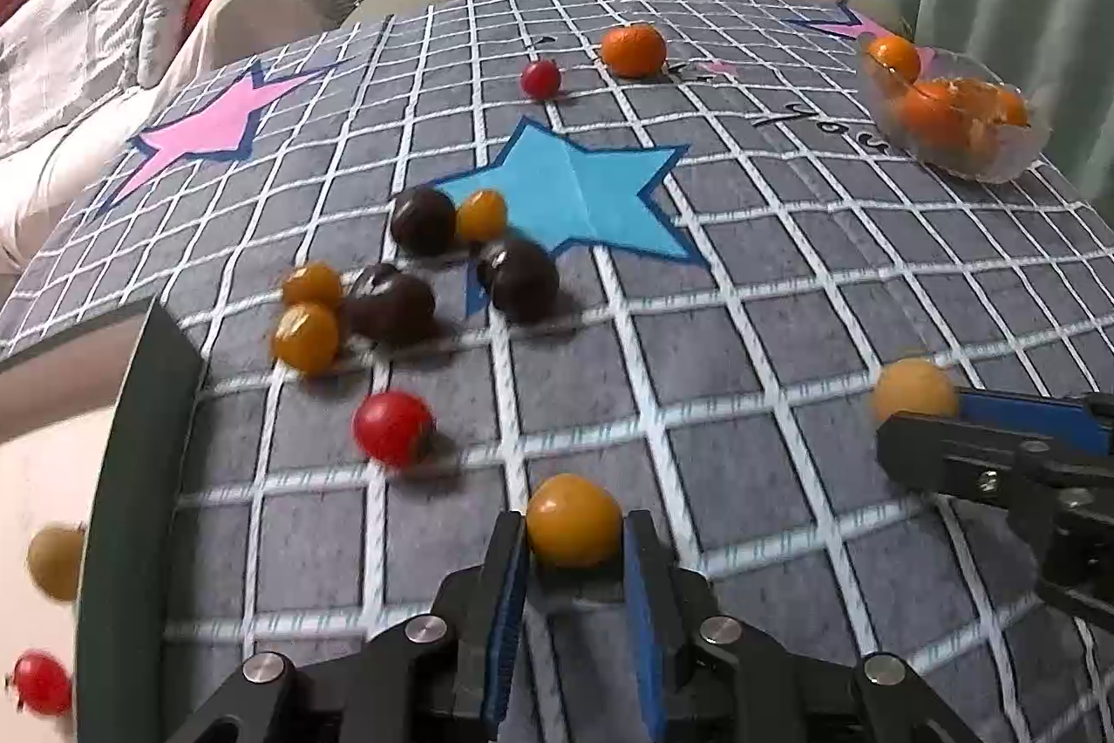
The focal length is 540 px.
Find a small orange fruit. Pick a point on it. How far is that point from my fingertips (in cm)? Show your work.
Where the fingertips would meet: pixel (575, 529), depth ≈ 13.1 cm
Small orange fruit: pixel (574, 534), depth ≈ 11.1 cm
Ahead = object depth - fingertip depth = 11.1 - 13.1 = -2.0 cm
Right of the fingertips ≈ 0.0 cm
Down from the fingertips ≈ -0.4 cm
Straight-line distance = sqrt(ahead^2 + right^2 + down^2) = sqrt((-2.0)^2 + 0.0^2 + (-0.4)^2) = 2.0 cm
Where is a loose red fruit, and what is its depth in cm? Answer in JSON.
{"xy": [392, 429], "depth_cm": 13.1}
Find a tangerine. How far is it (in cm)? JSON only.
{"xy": [635, 49], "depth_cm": 26.1}
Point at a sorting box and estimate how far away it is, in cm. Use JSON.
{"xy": [134, 422], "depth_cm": 12.2}
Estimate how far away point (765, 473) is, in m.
0.14
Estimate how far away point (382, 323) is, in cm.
15.3
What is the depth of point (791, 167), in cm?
22.0
